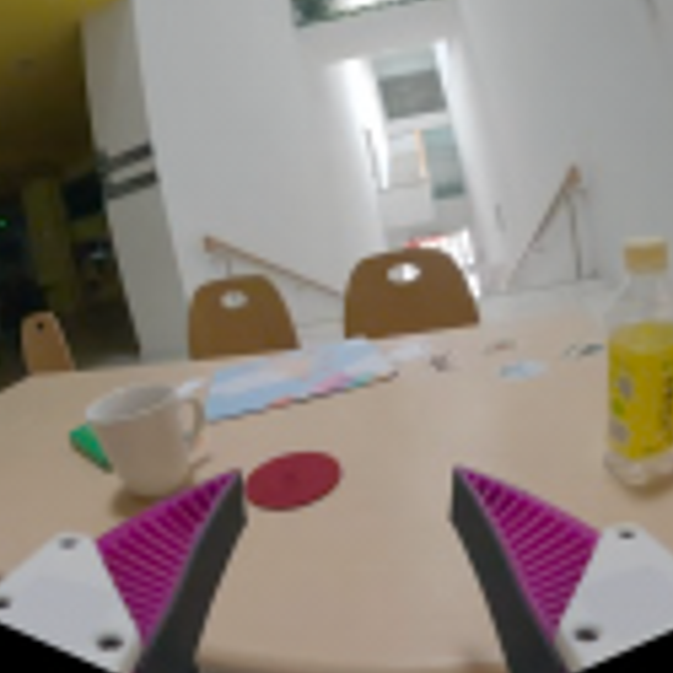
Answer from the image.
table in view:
Y
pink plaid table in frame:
N
